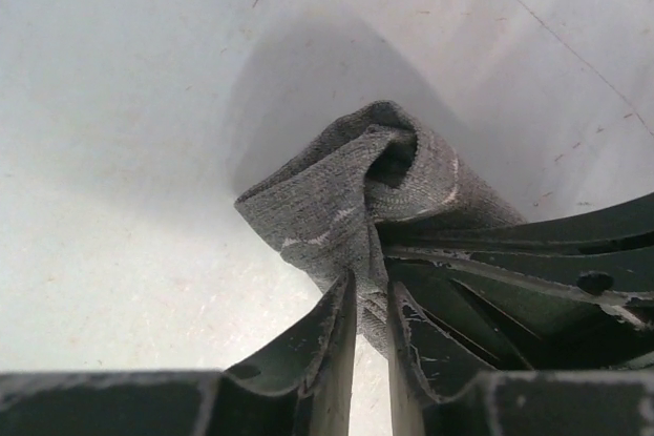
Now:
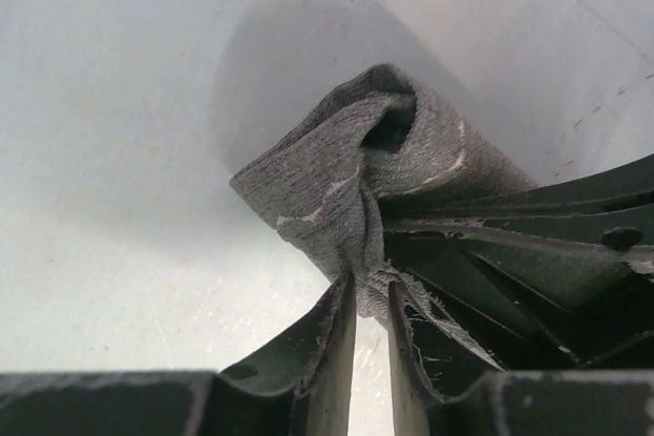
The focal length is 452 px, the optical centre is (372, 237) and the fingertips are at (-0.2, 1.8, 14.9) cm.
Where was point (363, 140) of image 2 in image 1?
[367, 171]
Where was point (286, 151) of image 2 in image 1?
[294, 179]
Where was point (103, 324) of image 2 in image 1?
[98, 339]
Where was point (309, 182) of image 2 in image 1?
[317, 209]
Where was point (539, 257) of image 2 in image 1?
[519, 291]
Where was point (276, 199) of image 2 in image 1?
[284, 223]
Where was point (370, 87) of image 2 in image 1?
[370, 121]
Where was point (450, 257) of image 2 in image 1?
[437, 284]
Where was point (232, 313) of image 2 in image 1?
[223, 330]
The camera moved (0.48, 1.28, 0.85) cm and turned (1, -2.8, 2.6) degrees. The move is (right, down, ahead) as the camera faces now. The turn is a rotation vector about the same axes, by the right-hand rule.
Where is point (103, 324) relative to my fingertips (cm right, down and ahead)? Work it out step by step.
Same point in image 1: (98, 339)
Lens distortion: small
Corrected for the turn = (98, 339) rotated by (-1, 2.8, -2.6) degrees = (131, 356)
Parallax in y = 356 - 324 = 32 px
Pixels from centre = 356 - 237 = 119 px
Depth = (focal length · move down - pixels from centre · move ahead) / parallax = (452 · 1.28 - 119 · 0.85) / 32 = (578.56 - 101.15) / 32 = 477.41 / 32 = 14.9 cm
Right of the camera = (x - centre x) · depth / focal length = (103 - 372) · 14.9 / 452 = -8.9 cm
Down from the camera = (y - centre y) · depth / focal length = (324 - 237) · 14.9 / 452 = 2.9 cm
From the fingertips = (right, down, depth) - fingertips = (-8.9, 2.9, 14.9) - (-0.2, 1.8, 14.9) = (-8.7, 1.1, 0.0) cm
Between the fingers? no
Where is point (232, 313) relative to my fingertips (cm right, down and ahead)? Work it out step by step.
Same point in image 1: (223, 330)
Lens distortion: small
Corrected for the turn = (223, 330) rotated by (-1, 2.8, -2.6) degrees = (251, 343)
Parallax in y = 343 - 313 = 30 px
Pixels from centre = 343 - 237 = 106 px
Depth = (focal length · move down - pixels from centre · move ahead) / parallax = (452 · 1.28 - 106 · 0.85) / 30 = (578.56 - 90.1) / 30 = 488.46 / 30 = 16.3 cm
Right of the camera = (x - centre x) · depth / focal length = (232 - 372) · 16.3 / 452 = -5.0 cm
Down from the camera = (y - centre y) · depth / focal length = (313 - 237) · 16.3 / 452 = 2.7 cm
From the fingertips = (right, down, depth) - fingertips = (-5.0, 2.7, 16.3) - (-0.2, 1.8, 14.9) = (-4.8, 0.9, 1.4) cm
Between the fingers? maybe
